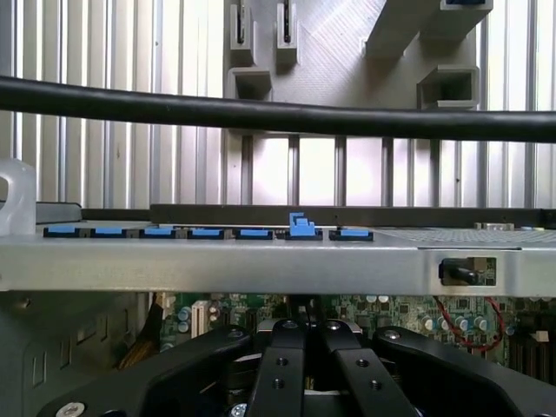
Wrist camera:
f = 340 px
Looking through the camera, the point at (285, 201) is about 28.9 centimetres away.
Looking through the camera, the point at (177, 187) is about 29.1 centimetres away.
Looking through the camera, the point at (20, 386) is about 14.2 centimetres away.
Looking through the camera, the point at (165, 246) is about 11.9 centimetres away.
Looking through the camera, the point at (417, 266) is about 11.7 centimetres away.
